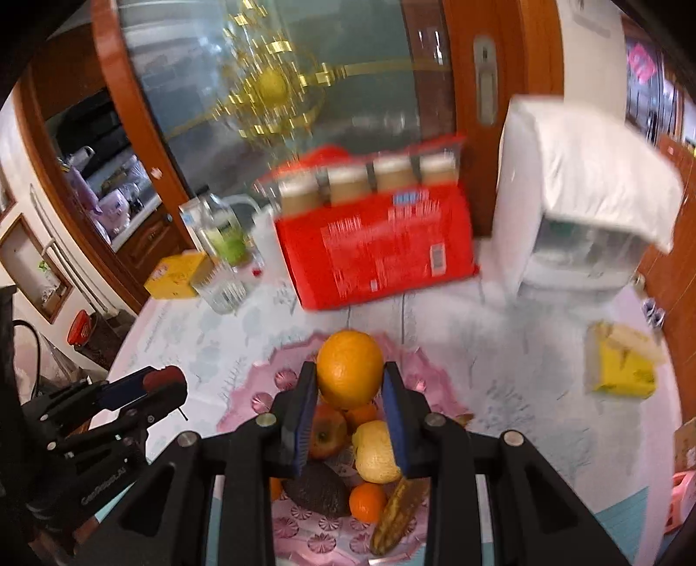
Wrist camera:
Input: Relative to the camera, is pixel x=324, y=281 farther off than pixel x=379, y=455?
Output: Yes.
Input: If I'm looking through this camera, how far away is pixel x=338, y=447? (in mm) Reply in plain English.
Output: Roughly 253 mm from the viewpoint.
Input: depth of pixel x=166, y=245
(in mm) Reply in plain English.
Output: Approximately 1296 mm.
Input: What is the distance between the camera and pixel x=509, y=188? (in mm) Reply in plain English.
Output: Its depth is about 292 mm.
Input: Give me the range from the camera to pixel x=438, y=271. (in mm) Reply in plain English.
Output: Depth: 380 mm.
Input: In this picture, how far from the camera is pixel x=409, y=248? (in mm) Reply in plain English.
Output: 359 mm or so.
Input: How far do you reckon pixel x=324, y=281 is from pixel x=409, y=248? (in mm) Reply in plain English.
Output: That's roughly 129 mm.
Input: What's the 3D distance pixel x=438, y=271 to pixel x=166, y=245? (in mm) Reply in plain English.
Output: I'd say 1554 mm.
